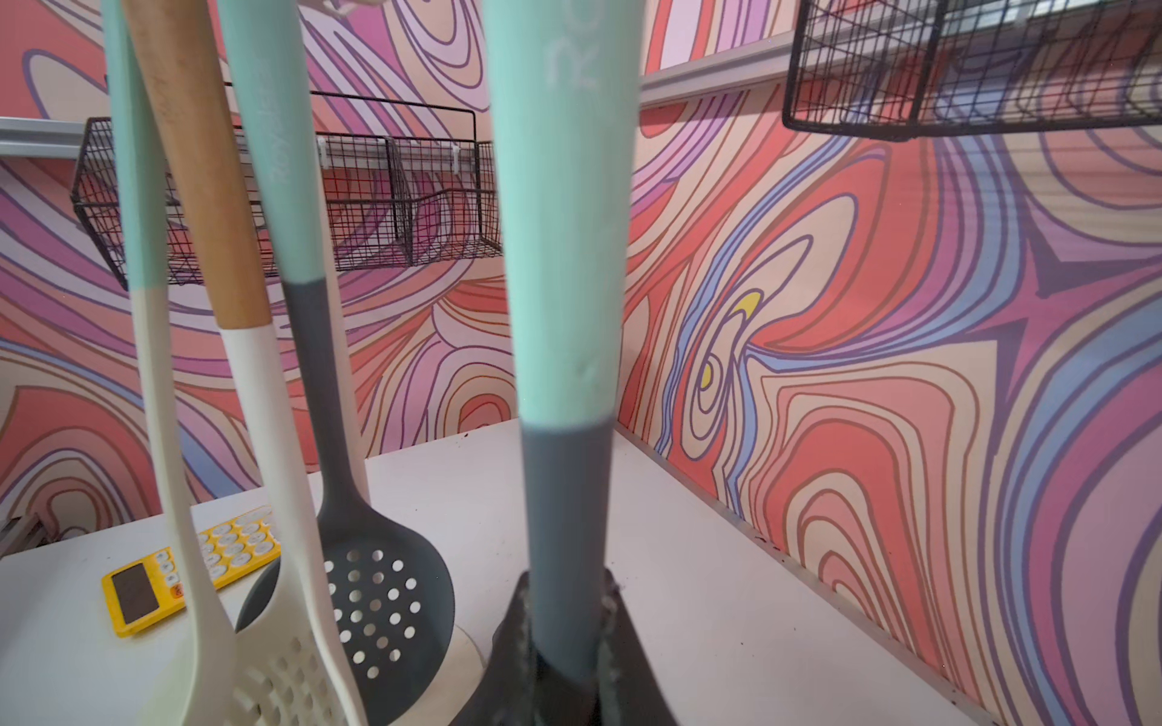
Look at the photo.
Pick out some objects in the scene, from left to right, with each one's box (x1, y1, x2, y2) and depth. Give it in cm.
- black wire basket: [71, 91, 502, 289], 51.0 cm
- yellow calculator: [102, 506, 281, 638], 36.3 cm
- white slotted spatula: [102, 0, 236, 726], 13.2 cm
- white slotted spatula: [123, 0, 366, 726], 18.5 cm
- gray slotted spoon: [218, 0, 455, 724], 22.9 cm

